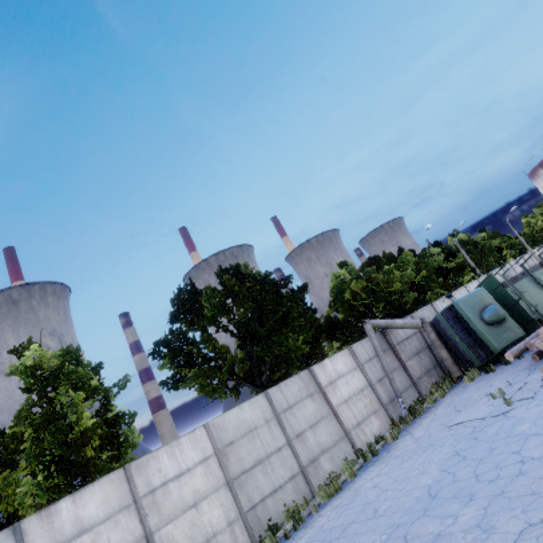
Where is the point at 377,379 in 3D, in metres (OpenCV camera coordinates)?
(4.77, 4.81, 21.21)

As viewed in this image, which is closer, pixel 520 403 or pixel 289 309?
pixel 520 403

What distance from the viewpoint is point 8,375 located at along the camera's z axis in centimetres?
1430

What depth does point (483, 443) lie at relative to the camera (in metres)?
12.9

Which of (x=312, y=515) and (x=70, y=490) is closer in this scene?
(x=70, y=490)

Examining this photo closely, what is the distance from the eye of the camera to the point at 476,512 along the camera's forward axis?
940cm

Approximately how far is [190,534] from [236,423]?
348cm

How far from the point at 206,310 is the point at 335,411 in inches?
265

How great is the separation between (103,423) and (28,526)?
3519 mm

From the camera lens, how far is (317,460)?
17.0 metres

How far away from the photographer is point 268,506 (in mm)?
14952

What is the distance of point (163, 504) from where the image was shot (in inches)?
512

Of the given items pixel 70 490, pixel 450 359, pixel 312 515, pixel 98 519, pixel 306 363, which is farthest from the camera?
pixel 306 363

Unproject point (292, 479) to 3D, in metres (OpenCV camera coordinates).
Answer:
(0.59, 6.98, 15.95)

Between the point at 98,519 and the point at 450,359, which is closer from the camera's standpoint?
the point at 98,519

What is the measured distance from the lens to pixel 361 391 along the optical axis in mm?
20268

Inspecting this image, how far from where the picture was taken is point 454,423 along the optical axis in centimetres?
1576

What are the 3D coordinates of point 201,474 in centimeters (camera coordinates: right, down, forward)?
(-226, 612, 1406)

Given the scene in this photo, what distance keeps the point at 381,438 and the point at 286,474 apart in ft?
14.7

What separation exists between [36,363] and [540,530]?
1409cm

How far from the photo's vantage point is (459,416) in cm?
1637

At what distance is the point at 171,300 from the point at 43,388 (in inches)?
367

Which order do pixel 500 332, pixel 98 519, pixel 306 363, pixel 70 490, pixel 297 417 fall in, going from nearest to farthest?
pixel 98 519 → pixel 70 490 → pixel 297 417 → pixel 500 332 → pixel 306 363
